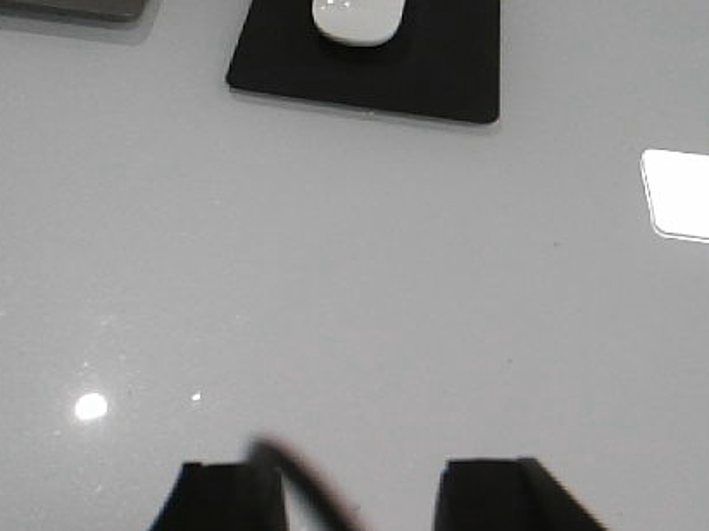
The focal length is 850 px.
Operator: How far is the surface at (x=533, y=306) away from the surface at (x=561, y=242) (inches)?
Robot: 2.0 in
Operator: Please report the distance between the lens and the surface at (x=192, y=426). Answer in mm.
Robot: 355 mm
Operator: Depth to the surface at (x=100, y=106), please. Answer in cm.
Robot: 48.7 cm
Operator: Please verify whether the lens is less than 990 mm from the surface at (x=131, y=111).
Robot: yep
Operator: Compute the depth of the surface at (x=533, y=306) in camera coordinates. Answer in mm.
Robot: 418 mm
